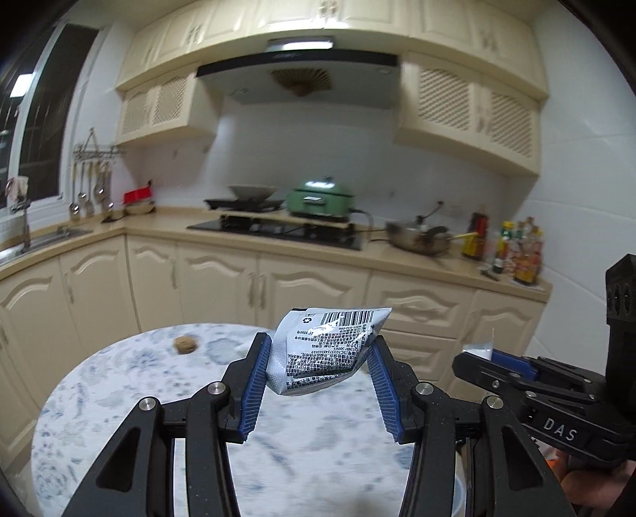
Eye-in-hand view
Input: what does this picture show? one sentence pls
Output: A black two-fingered gripper holds a silver printed packet over a floral-patterned table in a kitchen with cream cabinets.
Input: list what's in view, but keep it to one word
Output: Kitchen
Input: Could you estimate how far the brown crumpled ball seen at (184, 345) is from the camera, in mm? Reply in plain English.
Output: 381 mm or so.
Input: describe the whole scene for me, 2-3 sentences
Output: A gripper with blue pads is holding a silver printed packet above a round table with a blue-and-white floral surface. Behind it are cream cabinets, a hob with a green lidded cooker on it, a pan and some bottles on the counter. There's a range hood above the hob and a window on the left.
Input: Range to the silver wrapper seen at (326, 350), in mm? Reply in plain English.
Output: About 108 mm from the camera.
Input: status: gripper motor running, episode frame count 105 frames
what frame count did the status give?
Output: 105 frames
